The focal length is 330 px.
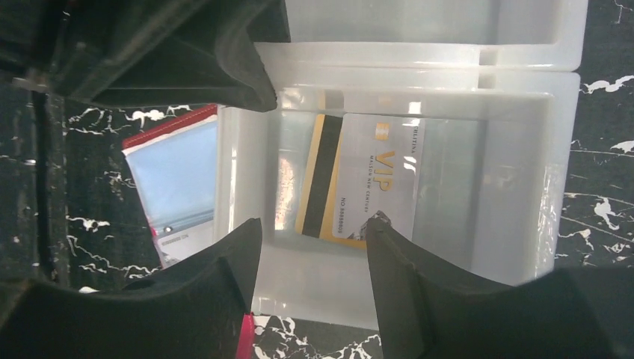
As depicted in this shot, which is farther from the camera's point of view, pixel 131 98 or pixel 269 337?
pixel 269 337

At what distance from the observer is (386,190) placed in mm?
230

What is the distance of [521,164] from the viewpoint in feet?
0.51

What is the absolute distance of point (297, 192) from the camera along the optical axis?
0.24 meters

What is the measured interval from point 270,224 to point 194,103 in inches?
5.03

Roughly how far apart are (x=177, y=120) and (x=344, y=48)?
0.517ft

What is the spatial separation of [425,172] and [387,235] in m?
0.12

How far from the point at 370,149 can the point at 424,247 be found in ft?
0.26

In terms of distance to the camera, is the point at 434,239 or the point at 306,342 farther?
the point at 306,342

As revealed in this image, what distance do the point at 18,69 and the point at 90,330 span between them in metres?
0.09

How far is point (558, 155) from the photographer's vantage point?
0.435 feet

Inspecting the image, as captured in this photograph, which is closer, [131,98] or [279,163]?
[131,98]

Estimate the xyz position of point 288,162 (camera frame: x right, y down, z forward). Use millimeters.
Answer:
(-22, -15, 242)

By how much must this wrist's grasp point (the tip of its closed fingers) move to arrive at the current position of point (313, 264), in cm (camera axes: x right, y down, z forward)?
(-0.1, 4.1, 8.8)

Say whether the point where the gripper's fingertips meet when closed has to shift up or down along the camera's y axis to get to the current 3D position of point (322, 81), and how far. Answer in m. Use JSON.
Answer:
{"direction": "up", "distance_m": 0.065}

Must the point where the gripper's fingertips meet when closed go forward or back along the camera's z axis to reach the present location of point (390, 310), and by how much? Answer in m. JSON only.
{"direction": "back", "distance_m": 0.048}

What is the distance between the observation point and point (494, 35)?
0.21 meters

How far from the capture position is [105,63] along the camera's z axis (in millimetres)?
84

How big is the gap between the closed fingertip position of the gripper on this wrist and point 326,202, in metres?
0.09

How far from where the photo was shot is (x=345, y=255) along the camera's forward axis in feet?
0.79

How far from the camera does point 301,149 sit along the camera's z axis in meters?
0.24

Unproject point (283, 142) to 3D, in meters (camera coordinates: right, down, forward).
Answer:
(-0.025, -0.030, 0.241)

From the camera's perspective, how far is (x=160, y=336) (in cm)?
5.5

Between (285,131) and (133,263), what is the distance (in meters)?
0.18

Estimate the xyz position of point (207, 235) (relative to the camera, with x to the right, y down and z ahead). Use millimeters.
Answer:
(-85, 41, 250)

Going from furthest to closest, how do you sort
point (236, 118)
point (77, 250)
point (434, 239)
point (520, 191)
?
point (77, 250) → point (434, 239) → point (236, 118) → point (520, 191)

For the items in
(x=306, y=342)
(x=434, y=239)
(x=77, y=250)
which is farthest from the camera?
(x=77, y=250)
